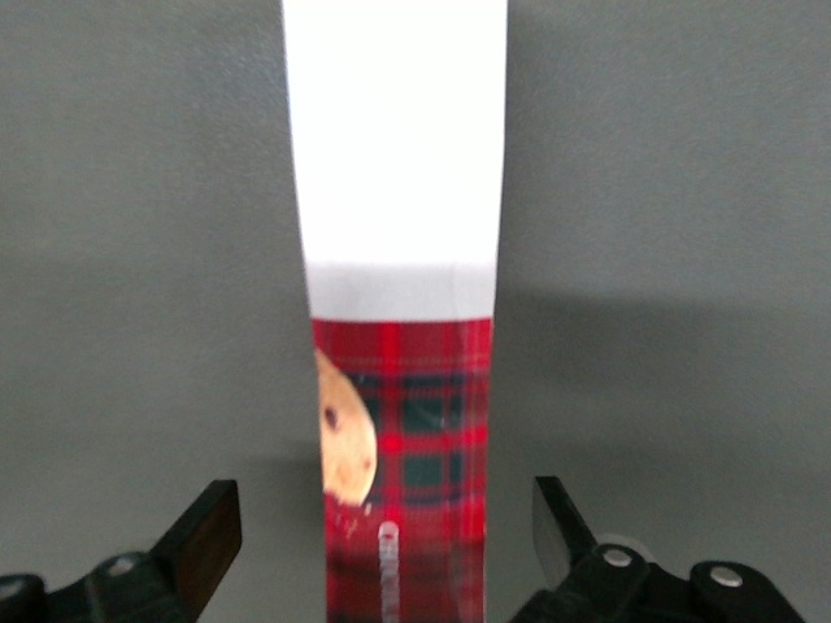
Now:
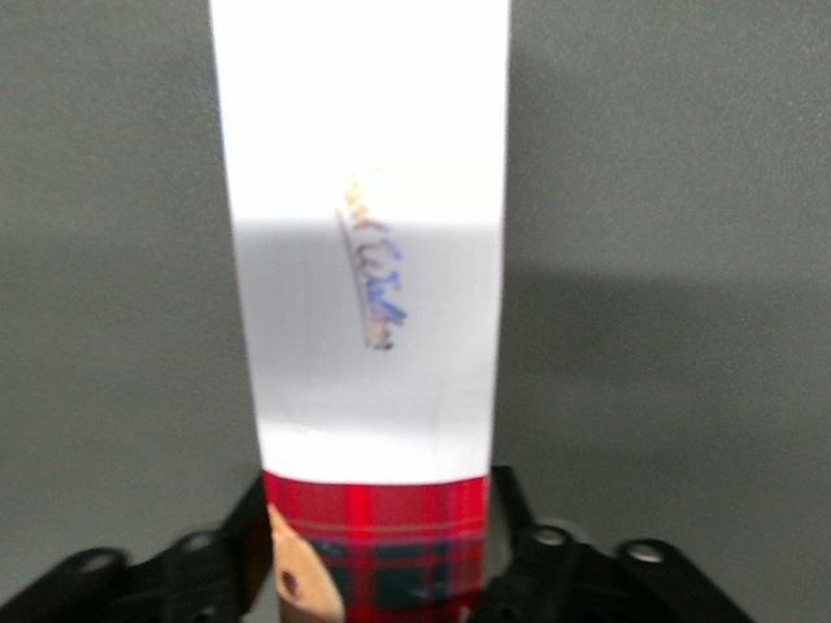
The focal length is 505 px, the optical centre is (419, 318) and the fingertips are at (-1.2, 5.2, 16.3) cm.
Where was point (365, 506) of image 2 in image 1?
[395, 342]
